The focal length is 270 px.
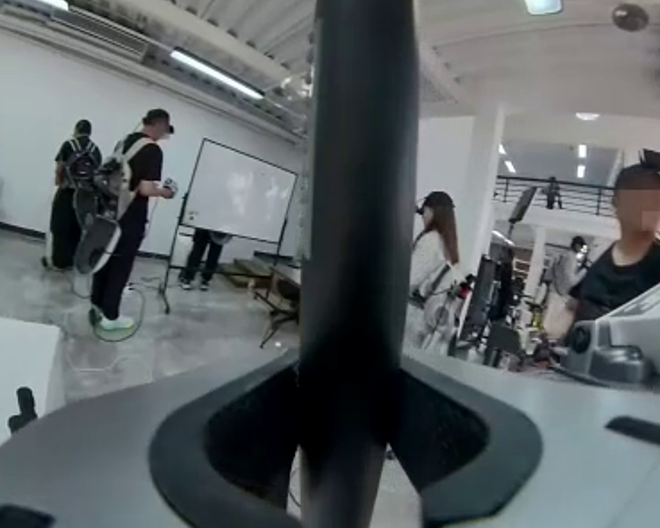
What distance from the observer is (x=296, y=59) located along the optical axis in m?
2.43

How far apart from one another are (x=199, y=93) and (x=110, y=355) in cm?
342.9

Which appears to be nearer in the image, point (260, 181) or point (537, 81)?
point (537, 81)

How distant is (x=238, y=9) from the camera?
172.0 centimetres

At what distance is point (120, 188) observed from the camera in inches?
58.68

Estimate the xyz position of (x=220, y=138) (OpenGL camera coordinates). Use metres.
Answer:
(-1.731, 1.911, -3.754)

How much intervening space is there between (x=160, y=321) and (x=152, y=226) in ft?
6.60

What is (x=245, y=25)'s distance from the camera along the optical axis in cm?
195.2

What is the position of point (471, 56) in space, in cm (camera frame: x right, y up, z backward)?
(119.7, 170.3, -167.9)

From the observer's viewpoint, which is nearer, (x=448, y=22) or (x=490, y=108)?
(x=448, y=22)

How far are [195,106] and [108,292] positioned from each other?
3.04 m

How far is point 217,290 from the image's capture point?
3.40 meters

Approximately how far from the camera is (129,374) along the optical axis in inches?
57.67

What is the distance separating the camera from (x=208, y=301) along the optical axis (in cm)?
299.6

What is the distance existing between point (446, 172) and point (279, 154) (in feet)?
10.22

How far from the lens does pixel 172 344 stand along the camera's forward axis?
77.54 inches

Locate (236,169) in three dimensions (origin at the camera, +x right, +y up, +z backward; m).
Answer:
(-0.998, 0.985, -2.660)

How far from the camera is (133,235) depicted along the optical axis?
5.413 feet

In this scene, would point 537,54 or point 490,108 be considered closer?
point 537,54

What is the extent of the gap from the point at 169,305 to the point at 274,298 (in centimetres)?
136.6

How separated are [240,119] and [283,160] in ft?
3.62

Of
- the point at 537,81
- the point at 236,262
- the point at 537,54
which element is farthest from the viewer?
the point at 236,262

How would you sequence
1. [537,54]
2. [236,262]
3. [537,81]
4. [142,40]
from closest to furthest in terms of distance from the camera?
[537,54] < [537,81] < [142,40] < [236,262]
